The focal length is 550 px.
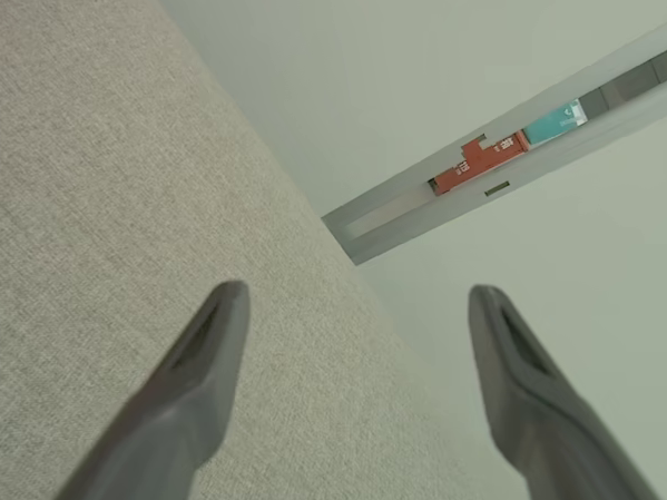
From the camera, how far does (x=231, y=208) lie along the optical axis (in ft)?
1.118

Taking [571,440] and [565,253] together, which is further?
[565,253]

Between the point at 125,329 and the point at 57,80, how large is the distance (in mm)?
126

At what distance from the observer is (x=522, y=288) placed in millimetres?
823

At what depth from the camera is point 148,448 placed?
0.219 ft

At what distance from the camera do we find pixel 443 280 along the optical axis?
2.737 feet

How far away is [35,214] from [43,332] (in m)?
0.050

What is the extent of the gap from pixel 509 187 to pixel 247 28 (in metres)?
0.403

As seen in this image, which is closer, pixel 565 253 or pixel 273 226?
pixel 273 226

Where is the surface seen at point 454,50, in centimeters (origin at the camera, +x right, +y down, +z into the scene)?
(14.9, -24.5, 67.1)

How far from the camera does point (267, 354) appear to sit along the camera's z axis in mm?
300

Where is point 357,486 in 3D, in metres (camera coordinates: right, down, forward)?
(0.015, 0.141, 0.317)

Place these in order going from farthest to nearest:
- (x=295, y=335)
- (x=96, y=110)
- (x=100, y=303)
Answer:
(x=295, y=335), (x=96, y=110), (x=100, y=303)

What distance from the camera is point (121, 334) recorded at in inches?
8.84

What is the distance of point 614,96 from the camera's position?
2.221 feet

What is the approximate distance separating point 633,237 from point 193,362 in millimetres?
815

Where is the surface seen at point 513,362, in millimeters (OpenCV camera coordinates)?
(28, 18, 84)

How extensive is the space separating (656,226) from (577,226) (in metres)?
0.108

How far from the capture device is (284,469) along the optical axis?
0.885ft

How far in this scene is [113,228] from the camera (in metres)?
0.246

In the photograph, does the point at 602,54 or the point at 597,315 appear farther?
the point at 597,315

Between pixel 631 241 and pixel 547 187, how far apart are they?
153 millimetres

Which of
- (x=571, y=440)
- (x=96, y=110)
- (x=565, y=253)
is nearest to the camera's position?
(x=571, y=440)
